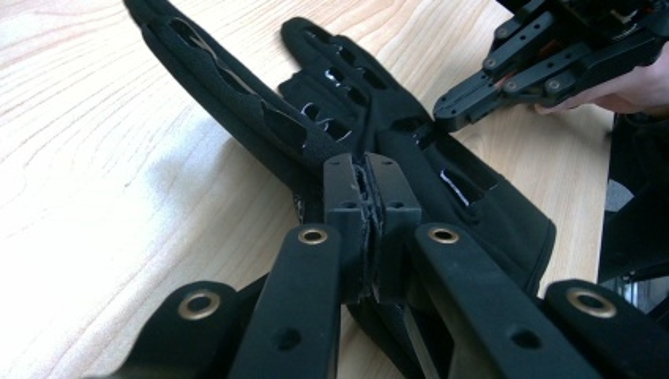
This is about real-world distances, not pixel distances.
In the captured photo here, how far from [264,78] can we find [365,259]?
15.7 centimetres

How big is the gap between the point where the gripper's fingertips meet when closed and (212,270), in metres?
0.08

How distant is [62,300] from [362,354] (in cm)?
12.1

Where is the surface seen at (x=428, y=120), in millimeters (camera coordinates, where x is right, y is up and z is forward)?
(63, 46, 229)

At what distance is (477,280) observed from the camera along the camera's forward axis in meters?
0.06

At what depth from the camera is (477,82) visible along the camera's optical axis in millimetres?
215

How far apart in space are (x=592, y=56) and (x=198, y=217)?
225 millimetres

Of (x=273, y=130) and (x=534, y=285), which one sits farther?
(x=534, y=285)

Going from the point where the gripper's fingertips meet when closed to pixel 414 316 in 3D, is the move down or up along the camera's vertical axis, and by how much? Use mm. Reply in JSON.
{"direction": "down", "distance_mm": 27}

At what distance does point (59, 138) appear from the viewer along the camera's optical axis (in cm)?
15.2

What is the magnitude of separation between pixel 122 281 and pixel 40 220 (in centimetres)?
4.1

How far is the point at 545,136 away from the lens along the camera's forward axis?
0.954 feet

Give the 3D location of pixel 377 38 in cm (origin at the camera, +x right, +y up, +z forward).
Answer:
(3.4, 12.0, 27.1)

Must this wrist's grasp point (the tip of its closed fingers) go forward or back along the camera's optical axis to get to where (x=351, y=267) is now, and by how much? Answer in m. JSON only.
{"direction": "back", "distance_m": 0.025}

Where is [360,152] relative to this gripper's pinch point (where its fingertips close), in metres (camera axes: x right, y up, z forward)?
(0.005, 0.023, 0.084)

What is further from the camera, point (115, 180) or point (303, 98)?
point (303, 98)

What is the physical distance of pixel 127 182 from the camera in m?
0.15

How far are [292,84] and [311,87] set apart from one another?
0.038 feet

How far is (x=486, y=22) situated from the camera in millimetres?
350

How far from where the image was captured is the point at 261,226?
0.17m

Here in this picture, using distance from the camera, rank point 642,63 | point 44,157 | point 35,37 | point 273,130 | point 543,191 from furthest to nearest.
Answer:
point 543,191 → point 642,63 → point 35,37 → point 44,157 → point 273,130

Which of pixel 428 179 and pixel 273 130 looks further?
pixel 428 179

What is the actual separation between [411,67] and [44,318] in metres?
0.26

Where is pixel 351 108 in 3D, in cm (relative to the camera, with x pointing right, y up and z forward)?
(1.0, 5.0, 20.9)

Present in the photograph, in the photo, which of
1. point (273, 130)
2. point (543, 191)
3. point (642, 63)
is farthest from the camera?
point (543, 191)

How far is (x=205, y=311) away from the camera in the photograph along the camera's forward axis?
0.191 feet

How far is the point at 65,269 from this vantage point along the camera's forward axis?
0.430 ft
